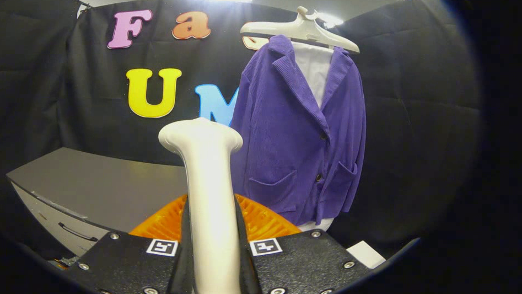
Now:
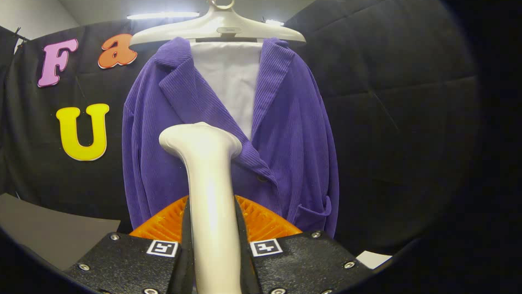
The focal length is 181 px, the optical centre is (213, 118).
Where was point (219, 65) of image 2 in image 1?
[306, 60]
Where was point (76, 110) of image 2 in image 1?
[149, 72]
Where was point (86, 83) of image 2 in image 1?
[160, 49]
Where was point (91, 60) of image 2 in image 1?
[165, 30]
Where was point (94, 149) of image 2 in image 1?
[161, 108]
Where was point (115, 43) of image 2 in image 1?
[189, 18]
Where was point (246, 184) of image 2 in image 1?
[312, 138]
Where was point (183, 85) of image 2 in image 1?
[290, 68]
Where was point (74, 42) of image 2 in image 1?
[148, 12]
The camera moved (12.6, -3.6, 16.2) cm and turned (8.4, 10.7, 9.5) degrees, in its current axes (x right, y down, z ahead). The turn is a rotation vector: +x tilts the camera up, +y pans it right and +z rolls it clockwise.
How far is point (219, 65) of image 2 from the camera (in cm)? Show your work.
In image 1: (306, 60)
Lens distortion: too large to triangulate
Depth by eye ≈ 30.1 cm
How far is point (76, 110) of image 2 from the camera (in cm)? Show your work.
In image 1: (149, 72)
Lens distortion: too large to triangulate
Depth by eye ≈ 74.6 cm
